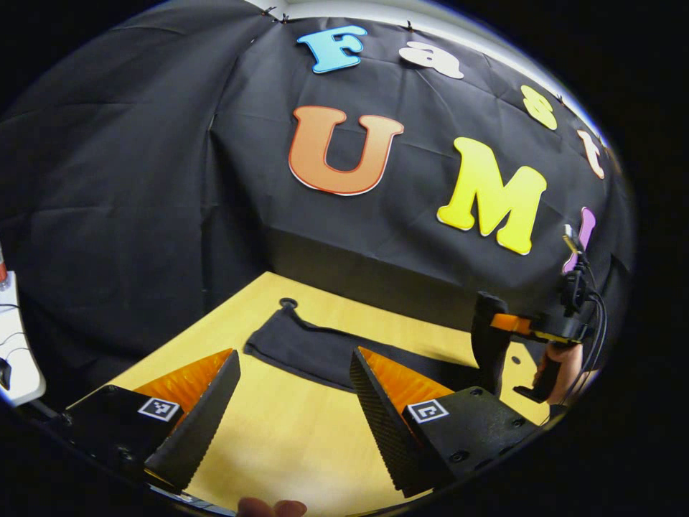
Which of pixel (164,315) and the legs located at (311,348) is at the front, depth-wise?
The legs located at (311,348)
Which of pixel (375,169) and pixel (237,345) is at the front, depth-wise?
Pixel (237,345)
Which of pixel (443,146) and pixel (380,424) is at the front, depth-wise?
Pixel (380,424)
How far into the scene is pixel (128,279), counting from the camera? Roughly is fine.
About 45 cm
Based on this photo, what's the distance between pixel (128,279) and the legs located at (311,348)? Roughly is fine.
About 59 cm
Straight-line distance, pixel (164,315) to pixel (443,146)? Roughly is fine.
About 108 cm
